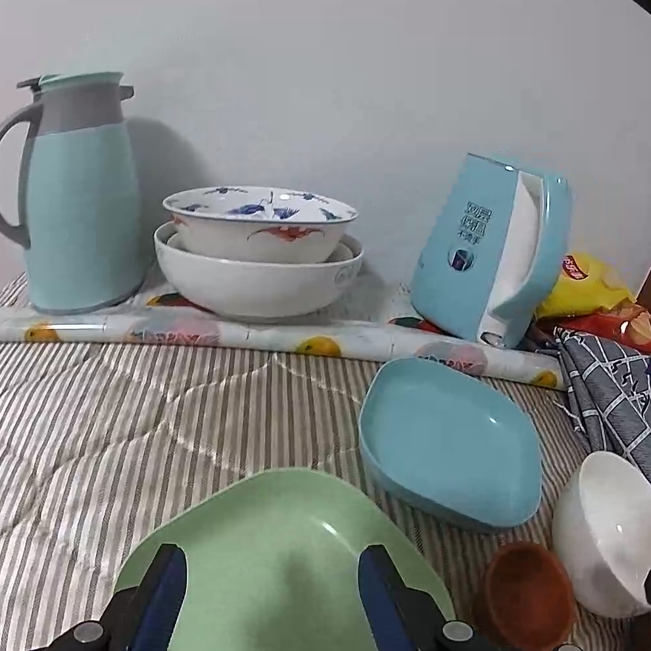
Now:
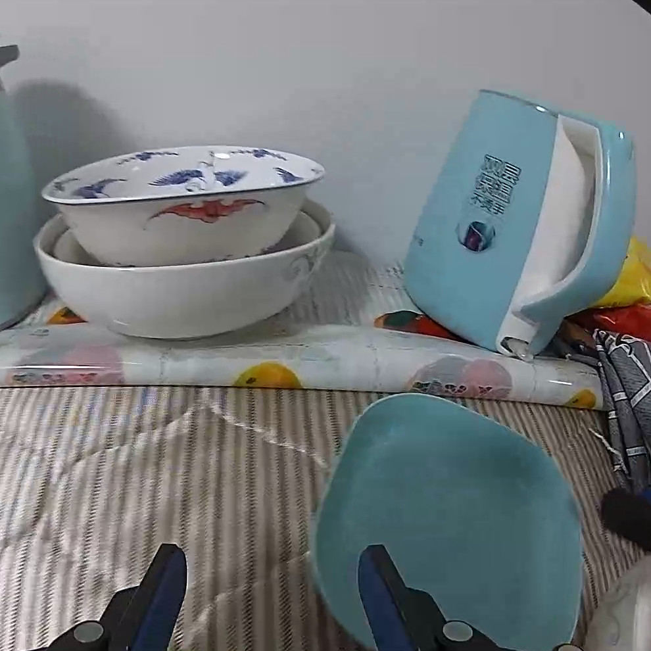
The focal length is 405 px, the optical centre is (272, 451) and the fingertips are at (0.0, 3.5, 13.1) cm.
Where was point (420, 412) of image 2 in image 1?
[423, 371]
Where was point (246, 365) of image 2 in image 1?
[306, 337]
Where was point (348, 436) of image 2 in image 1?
[372, 383]
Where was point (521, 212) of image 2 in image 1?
[491, 241]
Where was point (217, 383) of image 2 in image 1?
[284, 349]
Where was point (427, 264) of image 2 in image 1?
[426, 281]
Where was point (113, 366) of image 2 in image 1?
[212, 330]
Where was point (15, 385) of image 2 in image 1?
[128, 341]
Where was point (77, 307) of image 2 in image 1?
[183, 288]
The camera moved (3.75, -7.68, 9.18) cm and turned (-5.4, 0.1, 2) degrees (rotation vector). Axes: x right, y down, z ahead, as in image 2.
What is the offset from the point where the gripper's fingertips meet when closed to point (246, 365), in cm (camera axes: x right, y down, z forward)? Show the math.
Match in image 1: (306, 337)
Lens distortion: small
Corrected for the turn = (306, 337) rotated by (5.4, -0.1, -2) degrees = (302, 293)
Shift in y = 293 - 365 = -72 px
Pixels from centre = 293 - 451 = -158 px
Depth = (focal length * move down - pixels from centre * move ahead) / shift = (405 * (-7.68) - (-158) * 9.18) / (-72) = (-3110.4 - (-1450.44)) / (-72) = -1659.96 / (-72) = 23.1 cm
Right of the camera = (x - centre x) * depth / focal length = (246 - 272) * 23.1 / 405 = -1.5 cm
Down from the camera = (y - centre y) * depth / focal length = (365 - 451) * 23.1 / 405 = -4.9 cm
Offset = (right, down, depth) - fingertips = (-1.5, -4.9, 23.1) - (0.0, 3.5, 13.1) = (-1.5, -8.4, 10.0) cm
Between the fingers? no
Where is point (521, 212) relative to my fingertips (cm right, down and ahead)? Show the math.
Match in image 1: (491, 241)
Lens distortion: too large to triangulate
Depth ≈ 19.1 cm
Right of the camera ≈ 16.1 cm
Down from the camera ≈ -15.5 cm
Offset = (right, down, depth) - fingertips = (16.1, -15.5, 19.1) - (0.0, 3.5, 13.1) = (16.1, -19.0, 6.0) cm
Between the fingers? no
